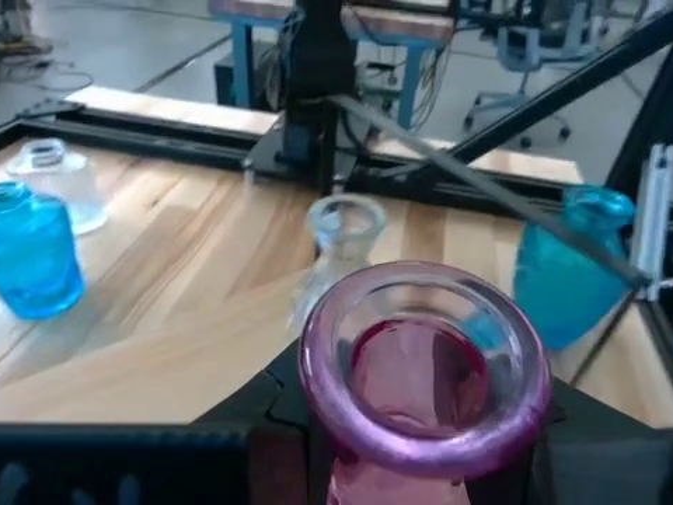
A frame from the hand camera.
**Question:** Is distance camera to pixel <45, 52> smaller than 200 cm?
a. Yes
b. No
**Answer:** b

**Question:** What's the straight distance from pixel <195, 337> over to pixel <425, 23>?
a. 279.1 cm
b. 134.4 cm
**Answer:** b

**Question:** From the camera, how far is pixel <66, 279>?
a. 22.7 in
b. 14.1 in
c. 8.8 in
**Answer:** b

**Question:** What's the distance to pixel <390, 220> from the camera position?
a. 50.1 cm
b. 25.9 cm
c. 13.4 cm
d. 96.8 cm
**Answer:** a

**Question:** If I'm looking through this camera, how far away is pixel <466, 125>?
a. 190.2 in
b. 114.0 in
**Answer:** b

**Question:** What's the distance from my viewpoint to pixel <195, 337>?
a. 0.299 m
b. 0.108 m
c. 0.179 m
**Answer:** a

